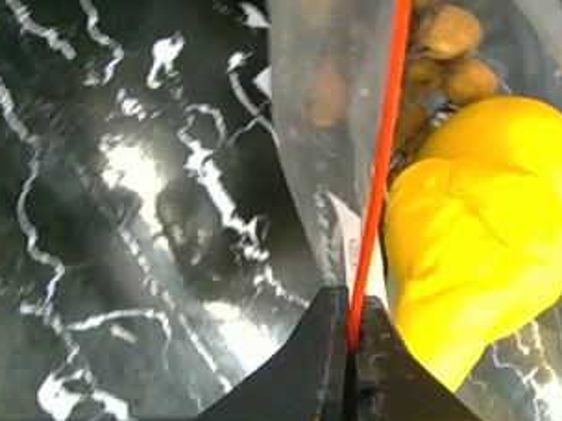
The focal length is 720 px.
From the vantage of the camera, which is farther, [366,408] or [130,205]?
[130,205]

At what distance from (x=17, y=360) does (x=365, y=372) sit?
23.3 centimetres

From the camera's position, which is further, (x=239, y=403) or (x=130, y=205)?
(x=130, y=205)

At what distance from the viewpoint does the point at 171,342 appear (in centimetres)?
31.5

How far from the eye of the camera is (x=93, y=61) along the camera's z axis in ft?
0.966

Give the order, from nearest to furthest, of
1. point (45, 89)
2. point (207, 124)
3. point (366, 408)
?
point (366, 408) → point (45, 89) → point (207, 124)

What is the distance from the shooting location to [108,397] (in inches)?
12.13

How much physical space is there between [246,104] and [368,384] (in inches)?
9.28

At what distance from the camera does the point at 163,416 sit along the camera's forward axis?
0.316 metres

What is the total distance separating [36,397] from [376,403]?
9.69 inches

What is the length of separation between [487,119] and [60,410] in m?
0.209

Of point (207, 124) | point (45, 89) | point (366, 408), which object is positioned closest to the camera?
point (366, 408)

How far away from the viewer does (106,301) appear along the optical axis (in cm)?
30.4

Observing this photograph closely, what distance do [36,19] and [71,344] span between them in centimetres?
12.9

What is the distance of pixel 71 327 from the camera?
0.988 feet

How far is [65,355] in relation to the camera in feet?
0.989

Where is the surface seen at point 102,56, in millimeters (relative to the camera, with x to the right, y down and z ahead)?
(-70, -61, 296)

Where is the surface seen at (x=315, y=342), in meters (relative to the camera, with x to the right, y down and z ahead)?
(0.005, 0.020, 0.107)

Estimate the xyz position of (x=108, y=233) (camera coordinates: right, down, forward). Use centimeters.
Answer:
(-6.9, 0.9, 30.2)

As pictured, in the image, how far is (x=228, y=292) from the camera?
0.321 metres

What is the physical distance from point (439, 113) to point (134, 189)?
0.136 meters

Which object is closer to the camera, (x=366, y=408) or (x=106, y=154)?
(x=366, y=408)

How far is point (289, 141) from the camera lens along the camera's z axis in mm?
319
